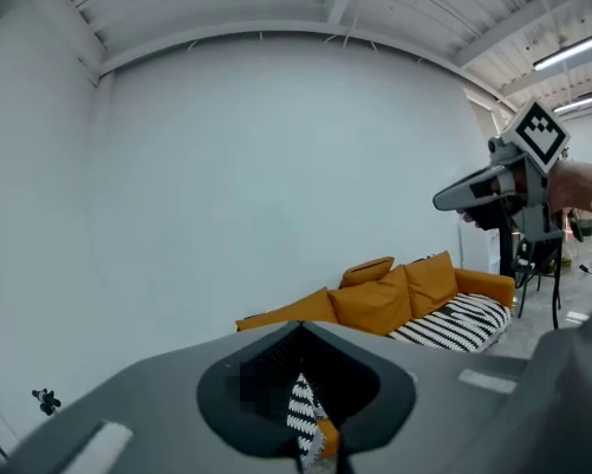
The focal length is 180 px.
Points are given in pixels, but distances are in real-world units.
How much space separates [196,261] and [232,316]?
0.393 metres

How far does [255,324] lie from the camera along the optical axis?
908mm

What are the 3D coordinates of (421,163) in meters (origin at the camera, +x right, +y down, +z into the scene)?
(1.067, -0.636, 1.262)

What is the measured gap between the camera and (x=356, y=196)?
115.1 cm

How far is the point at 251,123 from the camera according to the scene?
1035 millimetres

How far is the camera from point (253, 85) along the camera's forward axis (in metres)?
1.032

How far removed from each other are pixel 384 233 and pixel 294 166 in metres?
0.778

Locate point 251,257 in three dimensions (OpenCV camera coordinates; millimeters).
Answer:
(-267, 119, 1040)

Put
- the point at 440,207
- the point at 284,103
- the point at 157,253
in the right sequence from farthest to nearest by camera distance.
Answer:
the point at 284,103
the point at 157,253
the point at 440,207

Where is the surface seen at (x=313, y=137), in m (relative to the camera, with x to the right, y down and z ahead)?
(0.114, -0.669, 1.103)

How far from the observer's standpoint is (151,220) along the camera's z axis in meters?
0.930

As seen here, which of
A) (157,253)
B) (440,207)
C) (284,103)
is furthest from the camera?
(284,103)

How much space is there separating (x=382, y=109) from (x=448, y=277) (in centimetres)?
145.2

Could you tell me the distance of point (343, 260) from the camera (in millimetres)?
1131

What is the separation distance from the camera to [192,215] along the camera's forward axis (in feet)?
3.216

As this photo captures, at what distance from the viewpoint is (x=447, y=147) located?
1337 millimetres

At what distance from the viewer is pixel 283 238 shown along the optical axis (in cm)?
106.8

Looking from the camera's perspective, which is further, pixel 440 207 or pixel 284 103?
pixel 284 103

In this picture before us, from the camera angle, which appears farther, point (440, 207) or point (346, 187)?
point (346, 187)

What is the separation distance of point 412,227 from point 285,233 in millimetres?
997

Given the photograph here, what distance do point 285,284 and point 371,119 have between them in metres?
1.387

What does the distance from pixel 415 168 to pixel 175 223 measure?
5.910 feet
